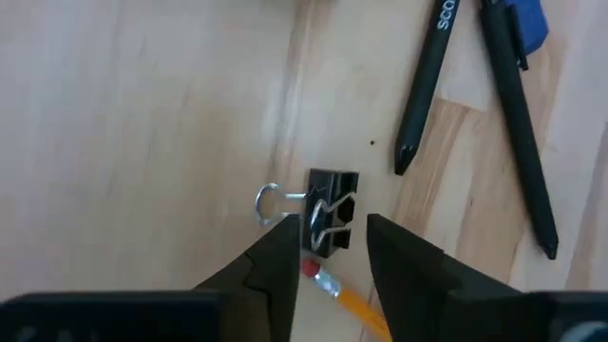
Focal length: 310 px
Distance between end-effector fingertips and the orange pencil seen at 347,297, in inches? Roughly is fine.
roughly 2 inches

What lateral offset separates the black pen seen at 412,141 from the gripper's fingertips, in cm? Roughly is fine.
right: 4 centimetres

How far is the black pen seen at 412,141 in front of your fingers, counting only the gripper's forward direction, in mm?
roughly 33 millimetres

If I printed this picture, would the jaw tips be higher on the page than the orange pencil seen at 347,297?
yes

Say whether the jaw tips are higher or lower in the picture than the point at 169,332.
higher

